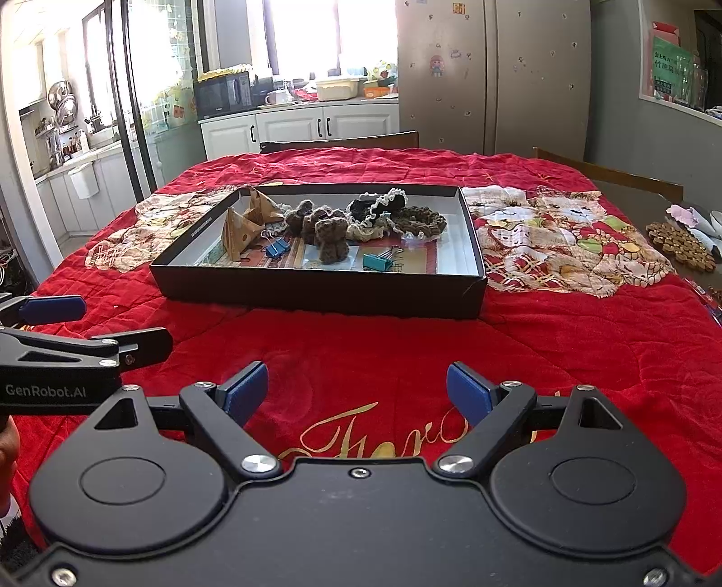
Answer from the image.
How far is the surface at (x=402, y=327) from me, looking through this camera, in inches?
10.5
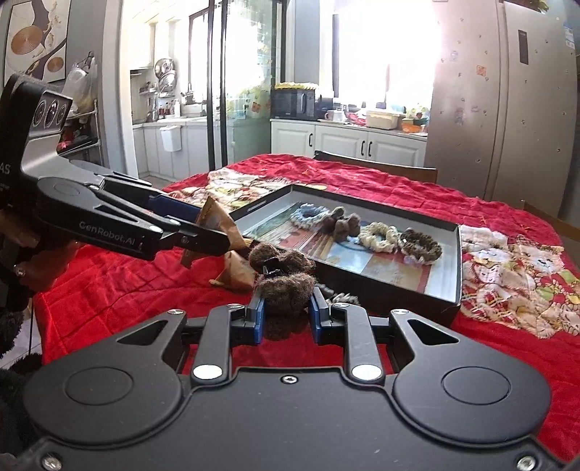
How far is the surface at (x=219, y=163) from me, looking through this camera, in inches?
84.5
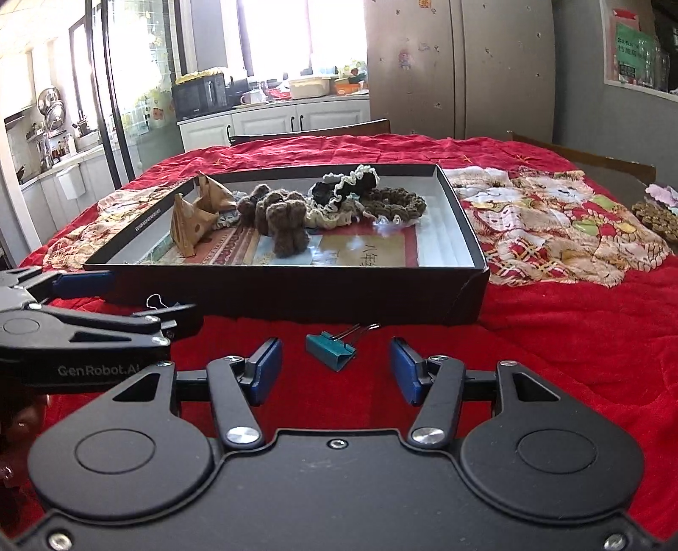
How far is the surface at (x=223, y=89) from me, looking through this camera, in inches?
67.5
